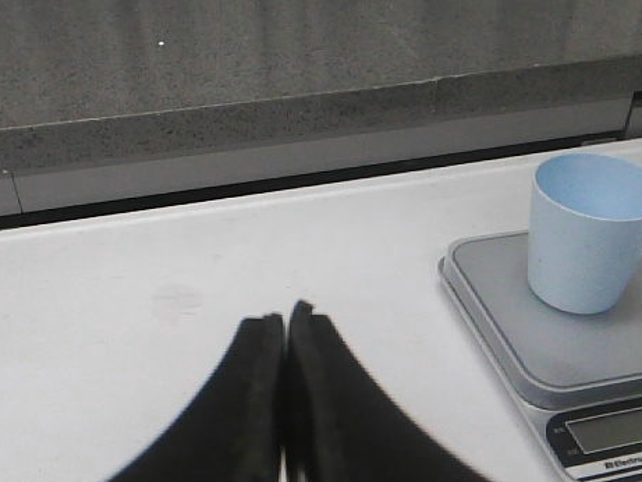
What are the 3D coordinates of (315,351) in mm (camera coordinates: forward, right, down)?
(108, -1, 17)

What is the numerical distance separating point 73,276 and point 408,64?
1.144 feet

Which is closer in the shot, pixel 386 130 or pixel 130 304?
pixel 130 304

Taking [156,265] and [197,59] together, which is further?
[197,59]

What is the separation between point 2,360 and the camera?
1.514 ft

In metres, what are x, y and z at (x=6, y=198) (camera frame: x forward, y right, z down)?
(0.574, -0.270, -0.036)

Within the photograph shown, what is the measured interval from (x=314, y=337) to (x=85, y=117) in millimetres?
485

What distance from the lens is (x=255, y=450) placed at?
8.0 centimetres

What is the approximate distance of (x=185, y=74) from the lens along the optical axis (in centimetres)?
61.4

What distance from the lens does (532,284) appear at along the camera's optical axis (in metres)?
0.463

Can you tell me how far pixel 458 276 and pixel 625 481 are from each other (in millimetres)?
160

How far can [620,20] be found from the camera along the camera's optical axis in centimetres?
72.0

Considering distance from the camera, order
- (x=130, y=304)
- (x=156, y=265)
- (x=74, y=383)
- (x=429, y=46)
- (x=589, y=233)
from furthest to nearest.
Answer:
(x=429, y=46) → (x=156, y=265) → (x=130, y=304) → (x=74, y=383) → (x=589, y=233)

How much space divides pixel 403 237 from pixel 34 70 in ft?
1.227

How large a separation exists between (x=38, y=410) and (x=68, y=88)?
29.3 centimetres

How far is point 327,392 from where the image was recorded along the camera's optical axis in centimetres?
9.3

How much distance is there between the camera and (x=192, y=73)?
24.29 inches

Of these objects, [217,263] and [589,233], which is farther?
[217,263]

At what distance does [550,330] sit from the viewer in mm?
440

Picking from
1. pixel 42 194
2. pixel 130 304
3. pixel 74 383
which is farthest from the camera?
pixel 42 194

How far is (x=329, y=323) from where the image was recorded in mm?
119

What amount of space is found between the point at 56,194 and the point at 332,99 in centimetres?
25.4

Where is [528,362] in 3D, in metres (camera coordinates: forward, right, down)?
(0.419, 0.123, 0.072)
